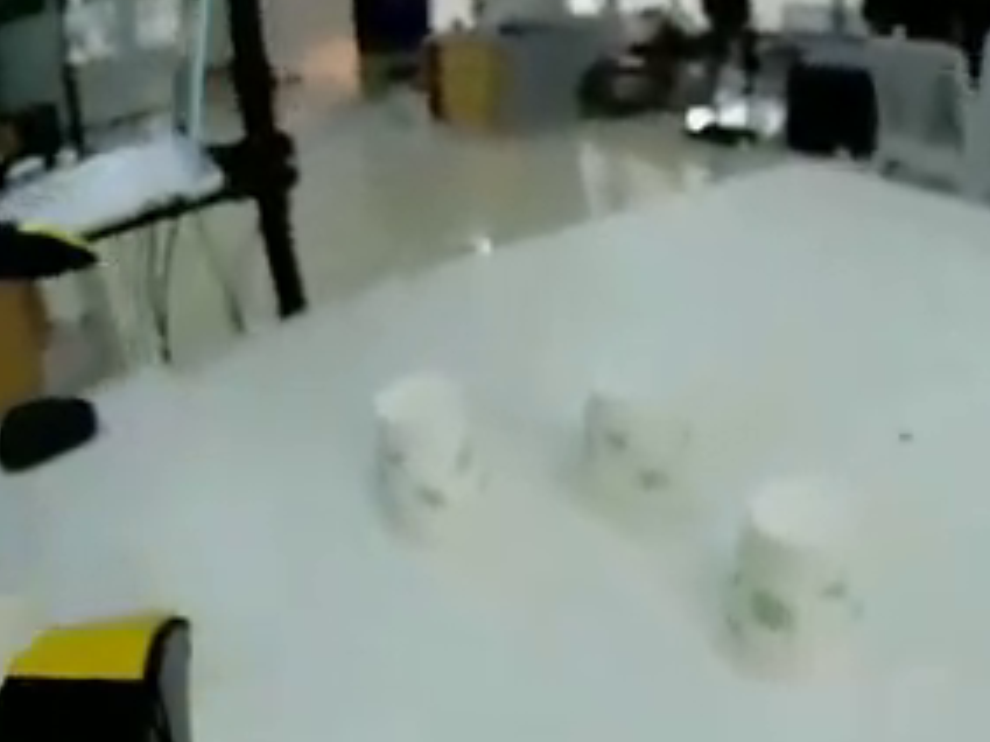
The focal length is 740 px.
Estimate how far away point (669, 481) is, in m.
0.383
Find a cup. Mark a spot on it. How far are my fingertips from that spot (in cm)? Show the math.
Where the fingertips would meet: pixel (664, 608), depth ≈ 12.8 cm
Cup: pixel (428, 449), depth ≈ 36.0 cm
Forward = object depth − fingertip depth = 36.0 − 12.8 = 23.2 cm
Right of the fingertips ≈ -9.8 cm
Down from the fingertips ≈ 1.7 cm
Total distance = √(forward² + right² + down²) = √(23.2² + (-9.8)² + 1.7²) = 25.2 cm
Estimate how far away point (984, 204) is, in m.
0.957
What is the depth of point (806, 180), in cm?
106.7
